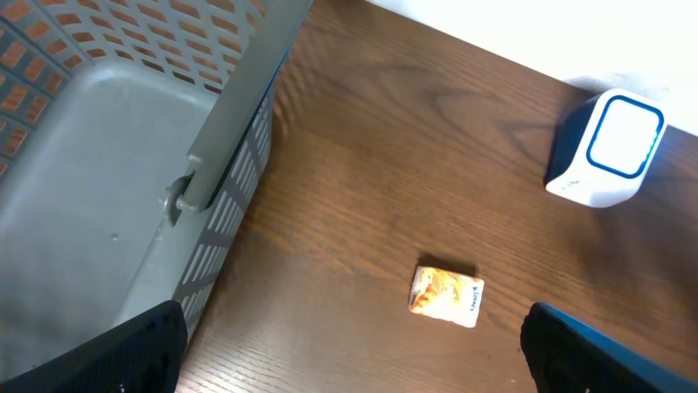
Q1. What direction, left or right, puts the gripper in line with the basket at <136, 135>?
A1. Going by the photo, left.

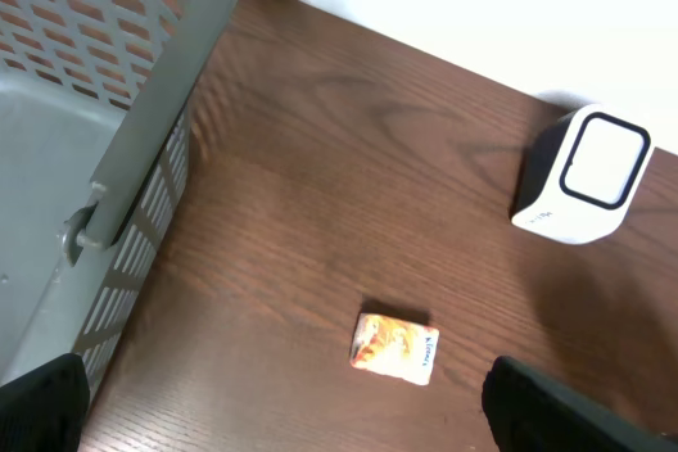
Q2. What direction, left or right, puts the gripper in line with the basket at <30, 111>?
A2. Going by the photo, left.

